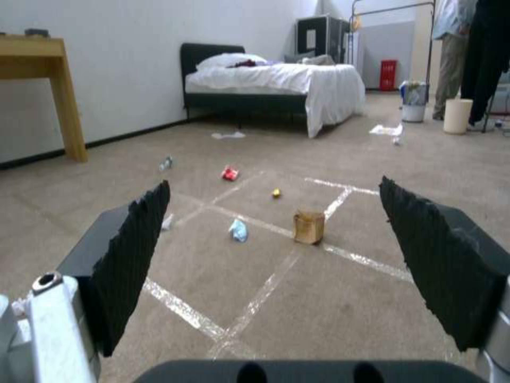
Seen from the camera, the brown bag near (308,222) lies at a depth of 1.12 m.
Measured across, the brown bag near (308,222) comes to 0.13 m.
